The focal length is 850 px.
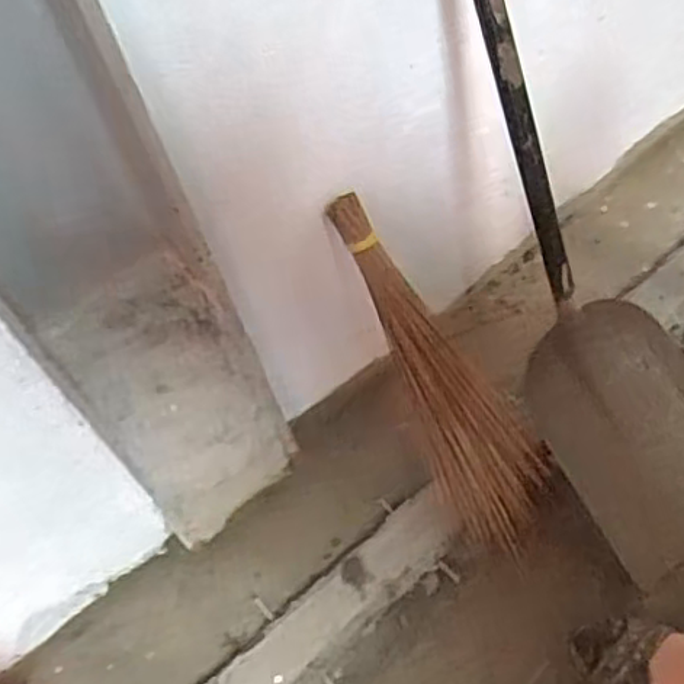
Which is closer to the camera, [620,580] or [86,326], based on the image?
[86,326]

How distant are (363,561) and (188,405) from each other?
0.364 metres

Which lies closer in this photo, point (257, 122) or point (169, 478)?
point (257, 122)

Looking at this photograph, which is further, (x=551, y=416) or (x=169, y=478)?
(x=551, y=416)

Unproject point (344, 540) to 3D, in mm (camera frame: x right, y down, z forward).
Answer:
(5, 303, 1337)

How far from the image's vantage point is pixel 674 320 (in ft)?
4.661

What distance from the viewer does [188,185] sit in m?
0.948

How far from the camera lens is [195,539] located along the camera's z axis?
1.311 metres

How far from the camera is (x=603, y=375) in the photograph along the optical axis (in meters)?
1.284

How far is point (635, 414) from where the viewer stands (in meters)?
1.291

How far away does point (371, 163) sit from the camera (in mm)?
1149

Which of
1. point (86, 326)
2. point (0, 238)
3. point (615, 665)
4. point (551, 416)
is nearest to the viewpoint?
point (0, 238)

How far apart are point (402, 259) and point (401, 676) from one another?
624 millimetres

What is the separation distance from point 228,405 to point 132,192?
35.6cm

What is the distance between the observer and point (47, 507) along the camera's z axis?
45.29 inches

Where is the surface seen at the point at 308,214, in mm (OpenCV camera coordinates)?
(-43, -165, 1091)

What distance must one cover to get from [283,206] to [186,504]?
458 mm

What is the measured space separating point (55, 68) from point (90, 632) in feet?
2.958

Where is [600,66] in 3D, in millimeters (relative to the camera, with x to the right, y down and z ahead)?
(437, -466, 1394)

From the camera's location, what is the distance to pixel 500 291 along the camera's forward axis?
153.8 cm

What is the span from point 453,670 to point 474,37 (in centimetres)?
88.5

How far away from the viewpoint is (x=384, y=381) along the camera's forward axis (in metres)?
1.471

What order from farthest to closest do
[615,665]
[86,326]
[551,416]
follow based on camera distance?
1. [551,416]
2. [615,665]
3. [86,326]
